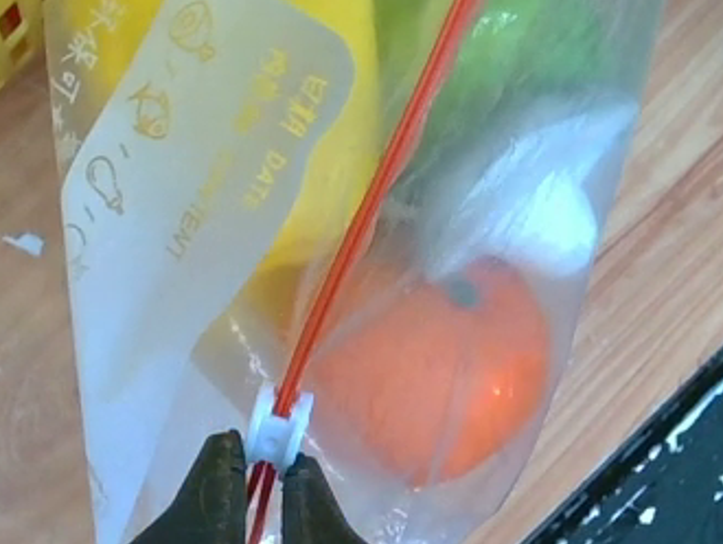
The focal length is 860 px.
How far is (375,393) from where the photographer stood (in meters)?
0.206

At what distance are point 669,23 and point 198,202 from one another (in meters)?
0.265

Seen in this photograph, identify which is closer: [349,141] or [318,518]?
[318,518]

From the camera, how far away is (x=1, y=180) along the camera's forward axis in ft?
0.997

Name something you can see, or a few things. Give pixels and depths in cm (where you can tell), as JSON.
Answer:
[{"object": "whitish slider", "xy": [277, 420], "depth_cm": 13.6}, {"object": "red zipper", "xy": [419, 102]}]

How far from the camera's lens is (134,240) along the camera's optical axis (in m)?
0.180

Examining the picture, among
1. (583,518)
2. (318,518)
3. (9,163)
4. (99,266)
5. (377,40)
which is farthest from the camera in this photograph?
(583,518)

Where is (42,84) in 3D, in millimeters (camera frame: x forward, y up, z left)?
(308, 68, 116)

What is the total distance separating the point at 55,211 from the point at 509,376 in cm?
17.9

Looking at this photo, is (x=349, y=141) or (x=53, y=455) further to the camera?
(x=53, y=455)

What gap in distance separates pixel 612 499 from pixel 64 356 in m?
0.238

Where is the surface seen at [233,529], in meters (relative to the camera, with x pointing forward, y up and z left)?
(0.100, -0.031, 0.015)

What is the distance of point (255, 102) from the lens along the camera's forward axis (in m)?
0.185

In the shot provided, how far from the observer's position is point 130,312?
0.576ft

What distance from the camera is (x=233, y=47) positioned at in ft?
0.608

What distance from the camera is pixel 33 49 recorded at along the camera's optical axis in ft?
0.933

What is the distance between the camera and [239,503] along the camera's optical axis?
0.110m

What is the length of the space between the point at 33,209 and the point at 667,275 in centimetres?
26.0
